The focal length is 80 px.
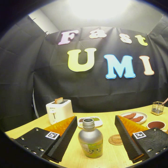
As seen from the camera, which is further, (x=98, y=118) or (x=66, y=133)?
(x=98, y=118)

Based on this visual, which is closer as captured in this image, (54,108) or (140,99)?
(54,108)

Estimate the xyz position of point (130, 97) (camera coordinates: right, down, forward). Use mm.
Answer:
(433, 142, 617)

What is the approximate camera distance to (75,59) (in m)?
0.74

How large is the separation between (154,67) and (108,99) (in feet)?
2.46

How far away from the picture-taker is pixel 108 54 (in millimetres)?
701

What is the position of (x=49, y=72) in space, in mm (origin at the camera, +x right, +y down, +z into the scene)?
(-374, -140, 761)

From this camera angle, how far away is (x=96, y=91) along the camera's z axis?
66.9cm

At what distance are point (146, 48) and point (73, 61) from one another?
989mm

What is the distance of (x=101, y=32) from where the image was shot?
31.07 inches

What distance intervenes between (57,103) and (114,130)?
0.36 m

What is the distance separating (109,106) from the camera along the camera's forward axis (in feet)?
2.08

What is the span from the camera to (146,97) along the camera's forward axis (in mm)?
591

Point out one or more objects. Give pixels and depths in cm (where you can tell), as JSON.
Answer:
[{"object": "white cup", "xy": [156, 125]}, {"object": "wire holder", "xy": [157, 108]}, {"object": "small plate", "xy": [98, 121], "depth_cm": 37.0}, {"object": "white toaster", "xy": [59, 111], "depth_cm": 37.4}, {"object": "round cork coaster", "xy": [115, 140], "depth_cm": 19.6}, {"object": "silver bottle", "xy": [90, 138], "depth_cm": 13.1}]

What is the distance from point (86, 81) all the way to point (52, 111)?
423 millimetres

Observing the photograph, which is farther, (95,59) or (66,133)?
(95,59)

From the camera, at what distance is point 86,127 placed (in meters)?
0.14

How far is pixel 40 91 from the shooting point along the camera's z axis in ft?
2.48
